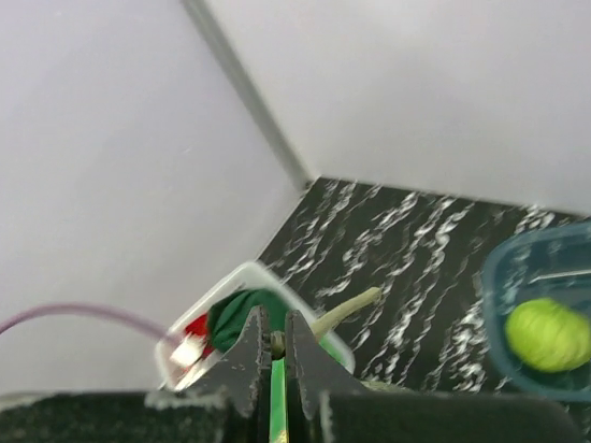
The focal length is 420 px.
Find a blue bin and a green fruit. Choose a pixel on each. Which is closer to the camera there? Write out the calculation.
Blue bin: at (571, 263), depth ≈ 63.4 cm
Green fruit: at (551, 336), depth ≈ 50.2 cm
Comparison: 50.2 < 63.4
Closer: green fruit
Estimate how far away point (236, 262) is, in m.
1.02
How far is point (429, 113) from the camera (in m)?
0.69
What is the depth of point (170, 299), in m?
0.92
